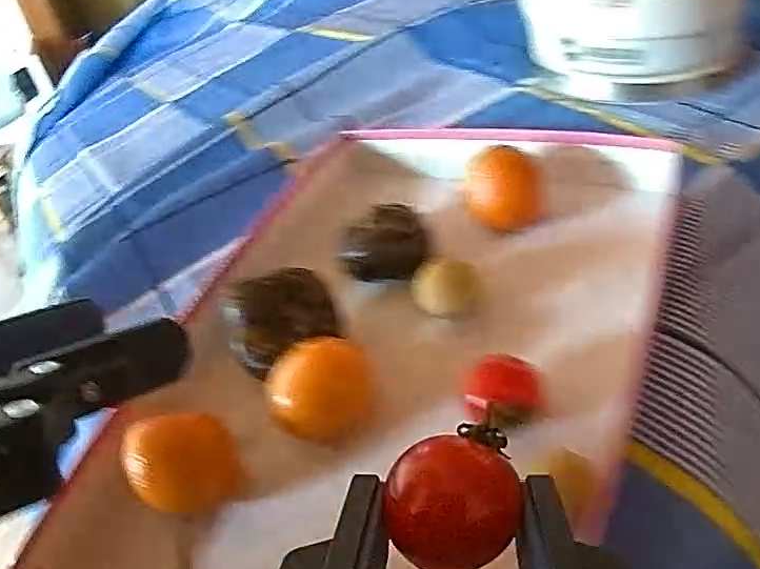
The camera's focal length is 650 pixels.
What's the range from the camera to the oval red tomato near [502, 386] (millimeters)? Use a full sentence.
Looking through the camera, the oval red tomato near [502, 386] is about 211 mm away.

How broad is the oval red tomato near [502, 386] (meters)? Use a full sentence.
The span of the oval red tomato near [502, 386] from edge to edge is 0.026 m.

